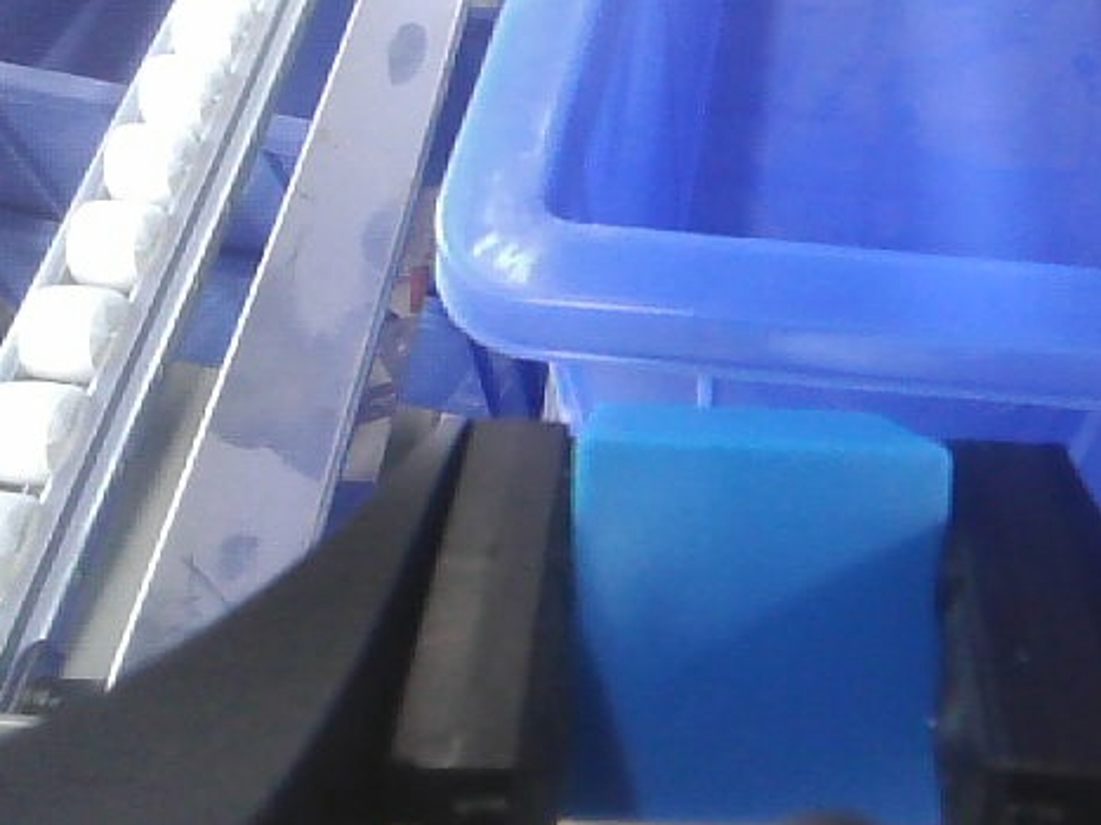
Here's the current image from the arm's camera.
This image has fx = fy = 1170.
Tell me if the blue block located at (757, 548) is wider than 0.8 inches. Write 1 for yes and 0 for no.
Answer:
1
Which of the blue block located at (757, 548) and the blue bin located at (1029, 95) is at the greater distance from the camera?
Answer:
the blue bin
